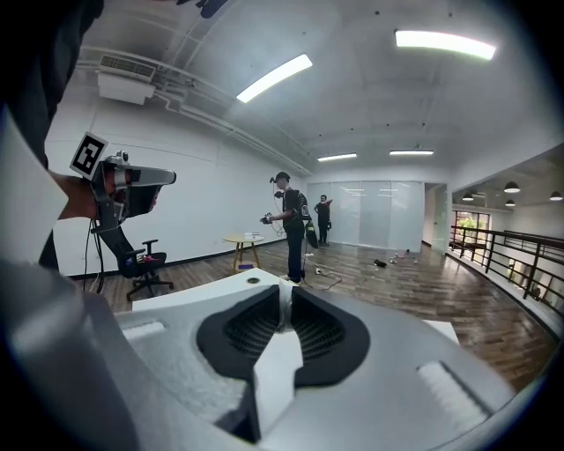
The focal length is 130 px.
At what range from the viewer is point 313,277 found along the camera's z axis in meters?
2.121

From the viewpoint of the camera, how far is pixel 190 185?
2.193m

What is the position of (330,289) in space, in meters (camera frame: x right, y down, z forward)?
(0.628, 0.928, 1.737)

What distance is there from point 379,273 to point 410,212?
276.6cm

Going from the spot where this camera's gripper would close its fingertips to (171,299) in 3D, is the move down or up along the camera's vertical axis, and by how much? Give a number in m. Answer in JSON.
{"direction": "down", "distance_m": 0.205}

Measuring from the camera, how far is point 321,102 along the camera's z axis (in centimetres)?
235.5

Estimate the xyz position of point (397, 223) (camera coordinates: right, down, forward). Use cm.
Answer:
(354.3, -1.4, 355.4)

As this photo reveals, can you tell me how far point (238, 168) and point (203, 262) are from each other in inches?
88.89

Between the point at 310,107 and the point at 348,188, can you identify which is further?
the point at 348,188

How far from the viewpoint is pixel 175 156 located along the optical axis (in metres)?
1.882

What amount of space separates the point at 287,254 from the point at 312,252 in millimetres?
700

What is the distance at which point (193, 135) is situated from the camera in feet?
6.745

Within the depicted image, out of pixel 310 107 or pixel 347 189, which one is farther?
pixel 347 189

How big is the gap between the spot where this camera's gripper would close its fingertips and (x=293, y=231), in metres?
1.635

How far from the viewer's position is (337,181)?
464.6 centimetres

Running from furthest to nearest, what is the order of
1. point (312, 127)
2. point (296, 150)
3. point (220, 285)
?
1. point (296, 150)
2. point (312, 127)
3. point (220, 285)

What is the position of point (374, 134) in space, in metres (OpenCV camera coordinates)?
(2.499, -2.554, 3.006)

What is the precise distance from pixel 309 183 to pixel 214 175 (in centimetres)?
373.2

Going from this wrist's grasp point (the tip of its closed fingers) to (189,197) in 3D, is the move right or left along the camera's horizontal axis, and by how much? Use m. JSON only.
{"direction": "left", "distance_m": 1.835}

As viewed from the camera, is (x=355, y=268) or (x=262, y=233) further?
(x=262, y=233)

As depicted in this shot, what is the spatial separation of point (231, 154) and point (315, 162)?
11.344 feet

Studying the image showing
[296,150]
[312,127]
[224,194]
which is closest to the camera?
[224,194]

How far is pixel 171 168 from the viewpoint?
1.863 m

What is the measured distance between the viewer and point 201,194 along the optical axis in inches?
93.95

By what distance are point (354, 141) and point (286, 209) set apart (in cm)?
383.5

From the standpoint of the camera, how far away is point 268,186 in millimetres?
3848

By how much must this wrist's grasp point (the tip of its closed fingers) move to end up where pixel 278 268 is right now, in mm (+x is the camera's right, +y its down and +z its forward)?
(-132, 778, 2322)
